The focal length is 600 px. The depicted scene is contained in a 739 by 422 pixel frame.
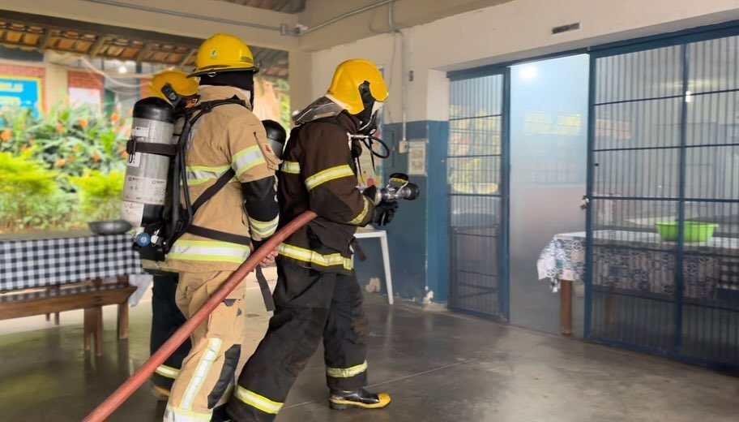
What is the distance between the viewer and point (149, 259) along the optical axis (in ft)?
9.33

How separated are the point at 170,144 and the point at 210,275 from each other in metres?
0.62

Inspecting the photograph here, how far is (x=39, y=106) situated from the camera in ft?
32.4

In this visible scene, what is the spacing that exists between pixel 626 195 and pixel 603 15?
50.1 inches

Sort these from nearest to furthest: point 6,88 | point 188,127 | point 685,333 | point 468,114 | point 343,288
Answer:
1. point 188,127
2. point 343,288
3. point 685,333
4. point 468,114
5. point 6,88

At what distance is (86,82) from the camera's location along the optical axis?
10.3 m

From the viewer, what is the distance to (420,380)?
3.71m

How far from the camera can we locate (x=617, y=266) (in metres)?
4.39

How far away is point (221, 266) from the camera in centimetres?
256

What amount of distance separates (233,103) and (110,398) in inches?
50.5

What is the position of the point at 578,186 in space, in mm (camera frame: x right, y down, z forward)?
(2794, -331, 8062)

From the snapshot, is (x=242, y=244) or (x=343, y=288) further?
(x=343, y=288)

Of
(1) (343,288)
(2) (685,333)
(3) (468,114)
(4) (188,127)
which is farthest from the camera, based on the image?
(3) (468,114)

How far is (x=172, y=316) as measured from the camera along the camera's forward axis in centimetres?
326

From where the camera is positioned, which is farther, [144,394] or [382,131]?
[382,131]

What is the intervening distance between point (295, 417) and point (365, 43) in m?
4.29

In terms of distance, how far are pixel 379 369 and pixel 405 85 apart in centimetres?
296

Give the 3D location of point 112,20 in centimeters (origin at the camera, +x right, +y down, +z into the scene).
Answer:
(-246, -181, 575)

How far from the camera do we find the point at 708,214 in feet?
12.8

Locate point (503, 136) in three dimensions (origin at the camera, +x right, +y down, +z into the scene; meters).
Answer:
(1.16, -0.64, 5.19)

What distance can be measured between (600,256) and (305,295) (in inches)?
102

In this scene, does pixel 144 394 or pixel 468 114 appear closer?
pixel 144 394

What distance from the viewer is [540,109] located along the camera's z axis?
7500 mm
